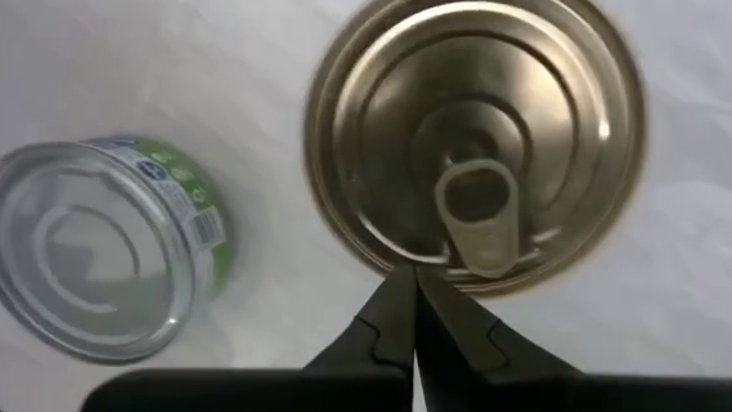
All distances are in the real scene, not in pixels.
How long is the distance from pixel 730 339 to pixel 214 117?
0.698 feet

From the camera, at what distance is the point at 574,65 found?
0.097 metres

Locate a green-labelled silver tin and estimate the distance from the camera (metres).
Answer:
(99, 247), 0.151 metres

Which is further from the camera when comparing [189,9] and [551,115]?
[189,9]

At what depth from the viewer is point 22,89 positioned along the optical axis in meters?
0.175

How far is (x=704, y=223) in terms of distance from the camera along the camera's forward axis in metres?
0.141

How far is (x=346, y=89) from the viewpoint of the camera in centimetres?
10.8

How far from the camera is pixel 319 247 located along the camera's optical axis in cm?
17.1

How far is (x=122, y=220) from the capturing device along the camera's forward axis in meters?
0.146

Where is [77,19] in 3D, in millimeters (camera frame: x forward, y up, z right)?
(162, 71, -110)

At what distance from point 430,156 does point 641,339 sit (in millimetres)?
120

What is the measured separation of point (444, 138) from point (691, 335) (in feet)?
0.428

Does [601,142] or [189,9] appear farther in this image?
[189,9]

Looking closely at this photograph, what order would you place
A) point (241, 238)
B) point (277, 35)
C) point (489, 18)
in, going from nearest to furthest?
point (489, 18), point (277, 35), point (241, 238)

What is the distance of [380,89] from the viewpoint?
0.108 metres

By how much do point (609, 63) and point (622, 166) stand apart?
2.5cm

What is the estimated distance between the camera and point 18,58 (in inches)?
6.75

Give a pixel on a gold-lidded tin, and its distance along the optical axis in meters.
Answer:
(479,130), 0.107 meters

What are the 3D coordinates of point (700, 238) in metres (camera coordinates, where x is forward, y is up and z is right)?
(0.142, -0.012, 0.118)
